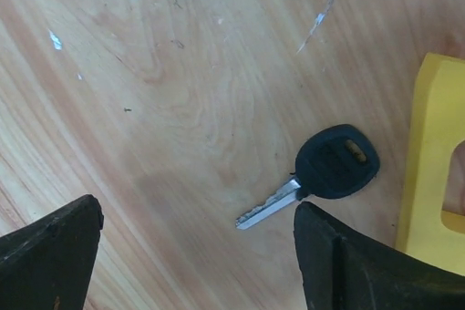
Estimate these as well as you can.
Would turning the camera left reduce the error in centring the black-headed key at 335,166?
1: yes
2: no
2
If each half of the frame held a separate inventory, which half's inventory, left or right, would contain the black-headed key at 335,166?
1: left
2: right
2
